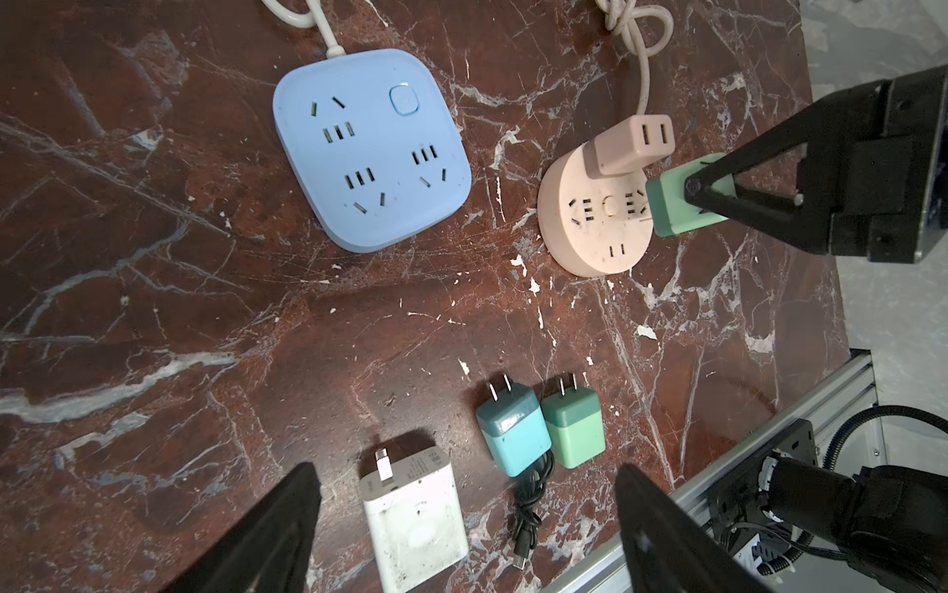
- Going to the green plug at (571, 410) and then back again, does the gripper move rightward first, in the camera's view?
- Yes
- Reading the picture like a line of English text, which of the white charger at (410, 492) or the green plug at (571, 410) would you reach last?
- The green plug
